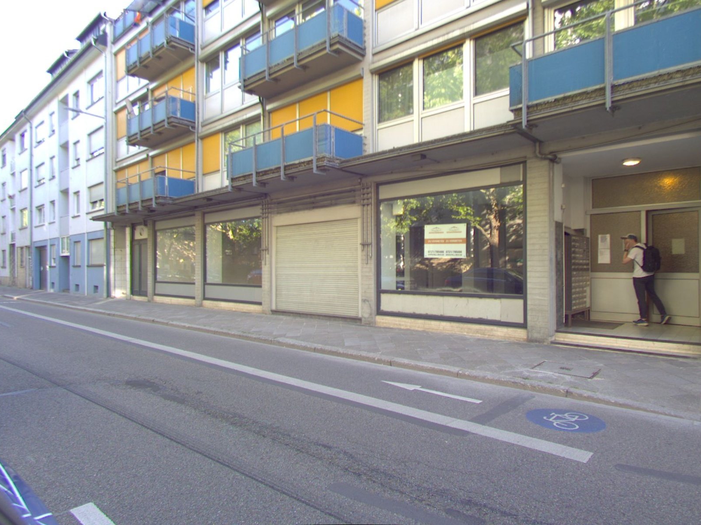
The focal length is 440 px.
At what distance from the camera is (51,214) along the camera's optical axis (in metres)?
28.7

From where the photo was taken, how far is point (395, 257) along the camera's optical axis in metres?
10.9

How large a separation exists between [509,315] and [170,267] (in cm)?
1525

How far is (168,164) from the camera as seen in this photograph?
17.5 metres

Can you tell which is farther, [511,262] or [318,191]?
[511,262]

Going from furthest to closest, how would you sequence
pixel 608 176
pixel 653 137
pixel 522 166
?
1. pixel 608 176
2. pixel 522 166
3. pixel 653 137

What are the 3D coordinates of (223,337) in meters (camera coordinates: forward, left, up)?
(10.35, 3.00, -1.72)

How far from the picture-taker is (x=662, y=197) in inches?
341

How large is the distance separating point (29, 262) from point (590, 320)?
38039 mm

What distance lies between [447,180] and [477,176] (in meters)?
0.67

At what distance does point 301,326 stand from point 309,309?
1165 millimetres

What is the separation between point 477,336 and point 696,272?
14.2 feet

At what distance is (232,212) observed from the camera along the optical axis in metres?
14.6

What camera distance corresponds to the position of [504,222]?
51.9ft

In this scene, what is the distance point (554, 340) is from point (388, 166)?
479cm

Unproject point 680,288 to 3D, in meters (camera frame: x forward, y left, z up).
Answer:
(8.56, -6.50, -0.49)

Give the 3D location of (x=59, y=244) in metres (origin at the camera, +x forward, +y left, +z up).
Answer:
(27.35, 18.09, 1.11)

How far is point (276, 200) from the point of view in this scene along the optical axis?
42.6 ft

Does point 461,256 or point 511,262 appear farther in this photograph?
point 511,262

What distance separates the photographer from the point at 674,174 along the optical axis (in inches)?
336

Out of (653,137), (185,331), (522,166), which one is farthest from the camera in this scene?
(185,331)

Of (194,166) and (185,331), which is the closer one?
(185,331)

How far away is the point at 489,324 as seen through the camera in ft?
28.2
